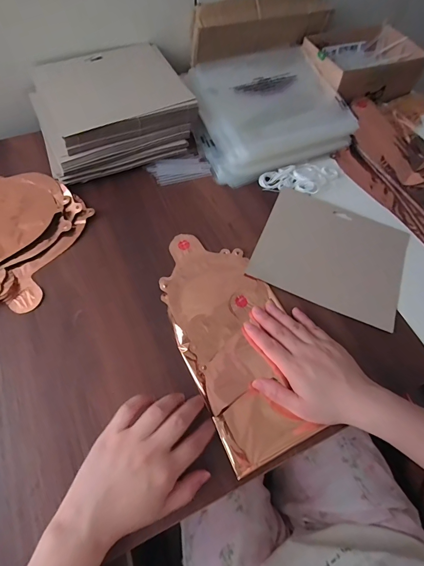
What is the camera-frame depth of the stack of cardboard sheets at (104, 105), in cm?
48.4
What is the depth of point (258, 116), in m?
0.487
